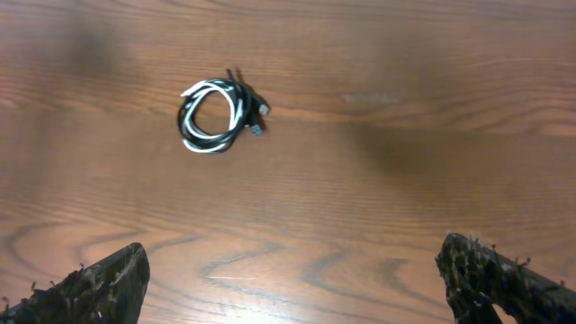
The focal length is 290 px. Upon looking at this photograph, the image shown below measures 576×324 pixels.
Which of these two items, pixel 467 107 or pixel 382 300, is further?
pixel 467 107

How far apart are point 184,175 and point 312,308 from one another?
25.2 cm

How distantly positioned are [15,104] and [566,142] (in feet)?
2.793

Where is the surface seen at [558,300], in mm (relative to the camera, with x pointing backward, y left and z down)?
(-56, -53, 27)

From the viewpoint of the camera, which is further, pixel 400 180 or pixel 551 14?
pixel 551 14

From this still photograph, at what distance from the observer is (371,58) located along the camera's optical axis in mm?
456

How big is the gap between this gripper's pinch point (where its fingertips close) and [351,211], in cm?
31.0

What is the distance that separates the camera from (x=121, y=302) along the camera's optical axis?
0.276 feet

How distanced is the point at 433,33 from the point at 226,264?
466mm

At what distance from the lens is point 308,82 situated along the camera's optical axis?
45.4cm

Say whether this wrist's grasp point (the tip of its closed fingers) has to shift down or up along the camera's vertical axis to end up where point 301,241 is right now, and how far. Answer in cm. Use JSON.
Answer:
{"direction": "down", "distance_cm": 7.2}

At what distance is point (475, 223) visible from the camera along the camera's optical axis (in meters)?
0.371

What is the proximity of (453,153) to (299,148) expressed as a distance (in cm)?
21.2

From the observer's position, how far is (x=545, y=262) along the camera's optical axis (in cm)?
35.0

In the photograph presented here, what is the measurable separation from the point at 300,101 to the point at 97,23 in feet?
1.354

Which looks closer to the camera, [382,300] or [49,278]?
[382,300]

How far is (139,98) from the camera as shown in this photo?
0.476 metres

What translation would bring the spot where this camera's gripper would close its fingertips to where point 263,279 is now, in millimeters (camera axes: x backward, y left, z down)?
(-282, 28, 119)

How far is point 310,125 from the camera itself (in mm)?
433

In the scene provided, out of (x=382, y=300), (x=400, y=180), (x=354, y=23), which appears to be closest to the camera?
(x=382, y=300)

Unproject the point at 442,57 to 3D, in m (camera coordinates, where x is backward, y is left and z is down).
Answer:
(-0.444, -0.241, -0.159)

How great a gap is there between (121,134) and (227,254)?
0.839 ft

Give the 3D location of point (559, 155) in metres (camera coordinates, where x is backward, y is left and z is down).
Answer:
(-0.385, -0.365, -0.007)

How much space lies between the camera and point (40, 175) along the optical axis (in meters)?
0.453

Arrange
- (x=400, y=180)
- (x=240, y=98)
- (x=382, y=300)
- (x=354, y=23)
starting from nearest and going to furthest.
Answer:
(x=382, y=300) < (x=400, y=180) < (x=240, y=98) < (x=354, y=23)

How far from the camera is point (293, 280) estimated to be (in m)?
0.373

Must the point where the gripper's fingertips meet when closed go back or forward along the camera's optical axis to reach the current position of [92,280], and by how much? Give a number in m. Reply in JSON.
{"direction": "back", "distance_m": 0.024}
